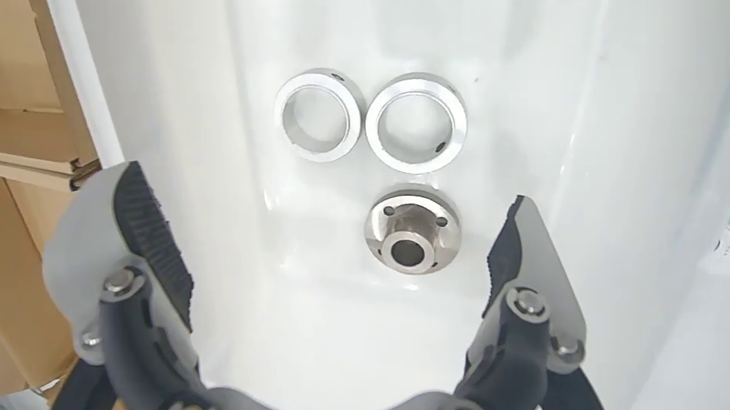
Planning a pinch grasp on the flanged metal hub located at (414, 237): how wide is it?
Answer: approximately 5.7 cm
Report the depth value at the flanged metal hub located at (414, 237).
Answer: approximately 19.7 cm
